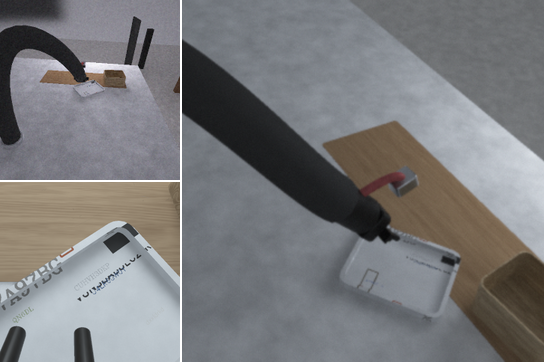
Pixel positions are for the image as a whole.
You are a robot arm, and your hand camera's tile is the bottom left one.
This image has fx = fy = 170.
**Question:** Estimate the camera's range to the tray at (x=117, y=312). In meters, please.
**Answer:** Around 0.171 meters.

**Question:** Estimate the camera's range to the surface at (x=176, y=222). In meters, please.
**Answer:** Around 0.219 meters.

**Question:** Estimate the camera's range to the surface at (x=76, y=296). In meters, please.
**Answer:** Around 0.168 meters.

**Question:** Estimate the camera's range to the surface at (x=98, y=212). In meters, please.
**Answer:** Around 0.204 meters.

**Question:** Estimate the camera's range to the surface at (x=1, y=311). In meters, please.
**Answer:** Around 0.151 meters.

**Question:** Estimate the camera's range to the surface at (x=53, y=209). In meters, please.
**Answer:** Around 0.195 meters.

